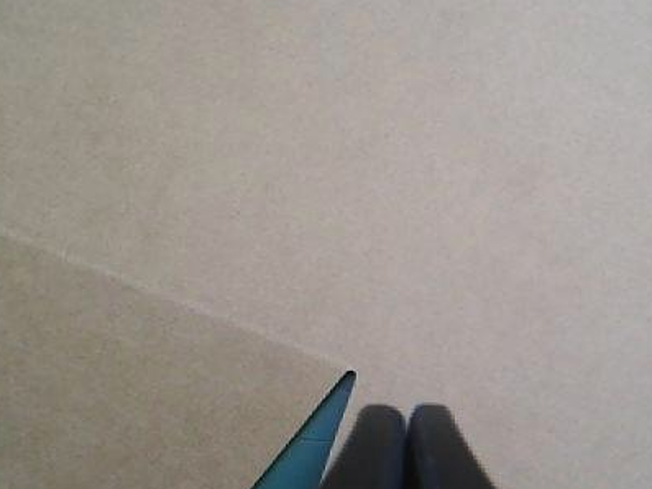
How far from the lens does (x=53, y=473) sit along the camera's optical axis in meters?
0.25

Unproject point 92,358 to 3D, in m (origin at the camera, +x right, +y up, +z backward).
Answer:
(-0.071, -0.035, -0.257)

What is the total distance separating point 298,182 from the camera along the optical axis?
268 mm

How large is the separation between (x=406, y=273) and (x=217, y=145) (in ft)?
0.25

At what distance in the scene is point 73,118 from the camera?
0.28 m

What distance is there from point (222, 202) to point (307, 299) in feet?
0.14

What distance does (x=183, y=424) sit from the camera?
0.825 ft

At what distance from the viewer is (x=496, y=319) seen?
0.26 meters

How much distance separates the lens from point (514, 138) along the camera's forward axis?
268 millimetres

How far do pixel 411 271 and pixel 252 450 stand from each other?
74mm

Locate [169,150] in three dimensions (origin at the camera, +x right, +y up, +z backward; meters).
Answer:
(-0.051, 0.031, -0.272)

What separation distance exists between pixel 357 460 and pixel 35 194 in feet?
0.66

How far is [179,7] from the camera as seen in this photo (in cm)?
28.4

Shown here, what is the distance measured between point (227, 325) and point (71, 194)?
0.07 metres

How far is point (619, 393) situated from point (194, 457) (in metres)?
0.13

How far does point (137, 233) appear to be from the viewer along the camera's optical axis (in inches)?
10.48

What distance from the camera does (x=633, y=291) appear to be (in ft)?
0.84

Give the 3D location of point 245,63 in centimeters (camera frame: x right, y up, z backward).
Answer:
(-2.7, 6.1, -27.8)
